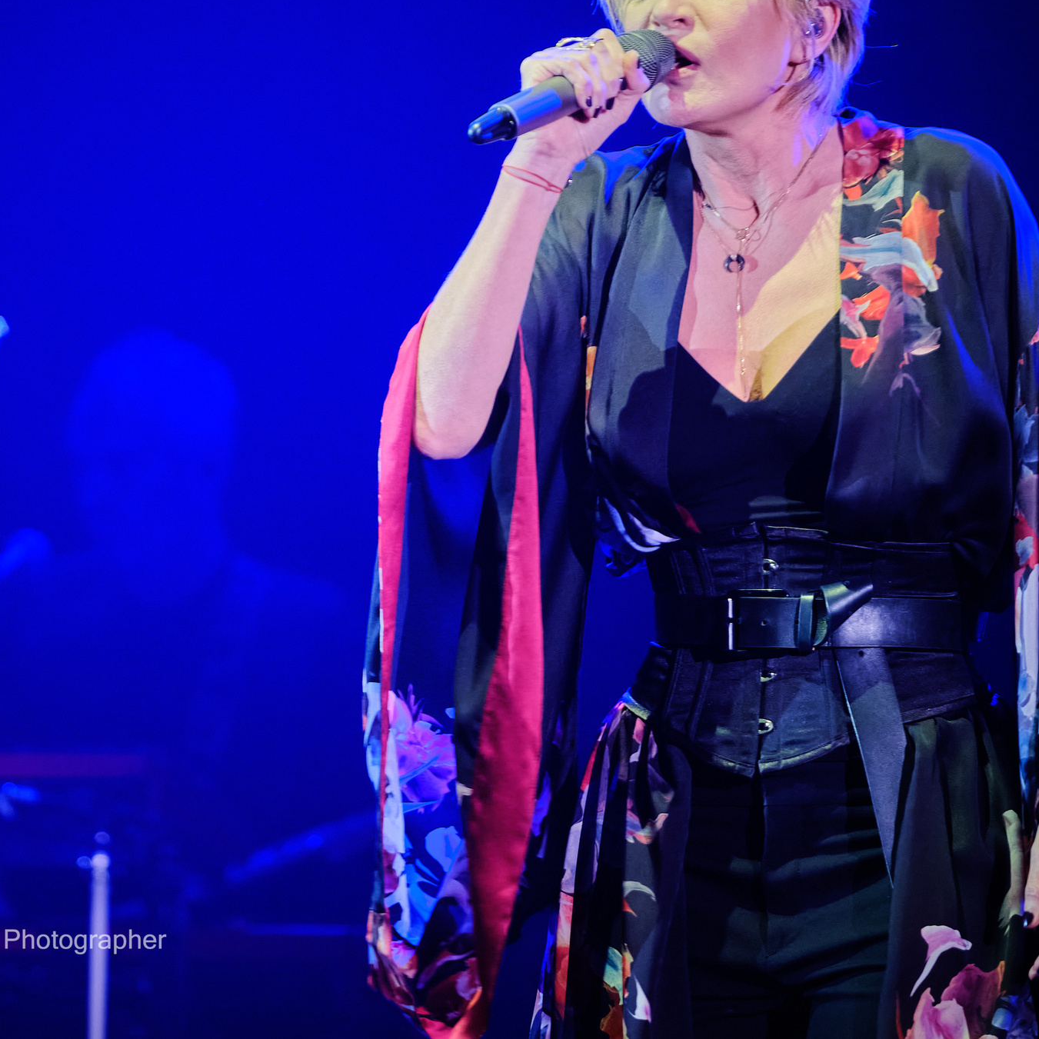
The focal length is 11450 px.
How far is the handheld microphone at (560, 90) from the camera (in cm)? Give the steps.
Edge pixels: (467, 129), (675, 48)
Actual size across the view ≈ 18.0 cm
Size in pixels = sqrt((675 - 467)^2 + (129 - 48)^2) = 223 px
Depth = focal length * actual size / size in pixels = 11450 * 18.0 / 223 = 924.2 cm
